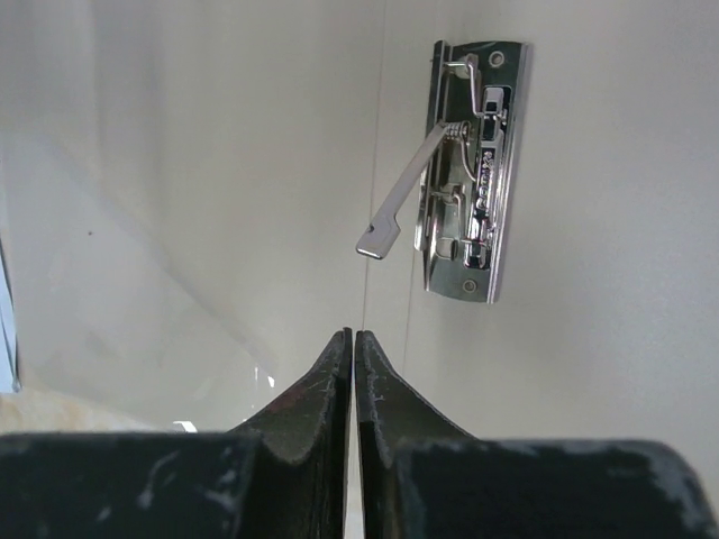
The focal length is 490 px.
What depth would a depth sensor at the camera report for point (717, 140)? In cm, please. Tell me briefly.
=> 16.0 cm.
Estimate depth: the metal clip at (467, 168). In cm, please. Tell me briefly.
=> Depth: 18.8 cm.
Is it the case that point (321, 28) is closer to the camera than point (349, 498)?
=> No.
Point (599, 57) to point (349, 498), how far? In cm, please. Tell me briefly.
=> Around 16.5 cm.
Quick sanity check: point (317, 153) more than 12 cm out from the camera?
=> Yes.
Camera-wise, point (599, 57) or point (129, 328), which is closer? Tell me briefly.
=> Should be point (599, 57).
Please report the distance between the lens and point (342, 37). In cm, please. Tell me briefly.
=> Close to 20.0 cm.
